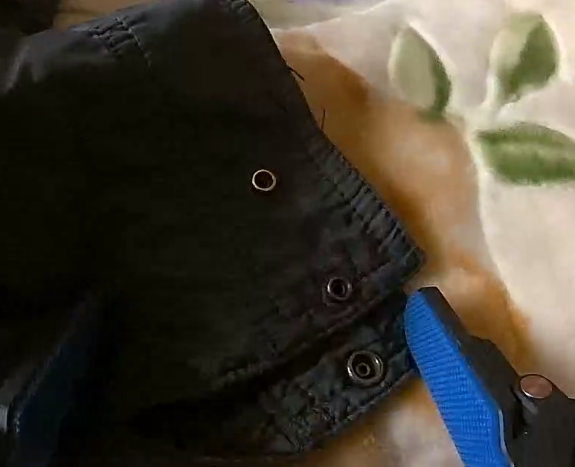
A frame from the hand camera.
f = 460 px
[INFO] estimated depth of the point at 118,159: 122 mm
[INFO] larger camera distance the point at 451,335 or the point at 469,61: the point at 469,61
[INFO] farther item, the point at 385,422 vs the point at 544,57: the point at 544,57
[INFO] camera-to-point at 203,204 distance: 125 mm
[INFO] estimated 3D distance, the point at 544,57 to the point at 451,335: 159 mm
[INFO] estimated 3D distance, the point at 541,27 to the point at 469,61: 55 mm
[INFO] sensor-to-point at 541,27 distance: 189 mm
